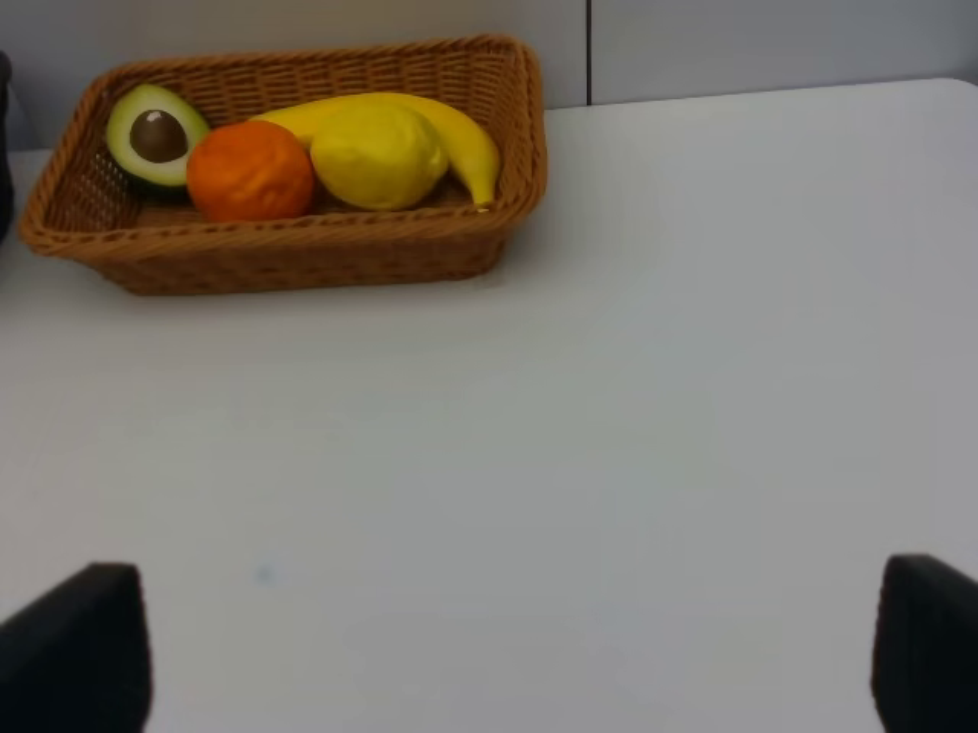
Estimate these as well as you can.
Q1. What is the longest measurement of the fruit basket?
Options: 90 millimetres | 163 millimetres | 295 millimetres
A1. 295 millimetres

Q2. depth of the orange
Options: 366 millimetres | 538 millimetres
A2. 538 millimetres

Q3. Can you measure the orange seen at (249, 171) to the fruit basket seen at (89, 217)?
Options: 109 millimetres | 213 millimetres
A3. 109 millimetres

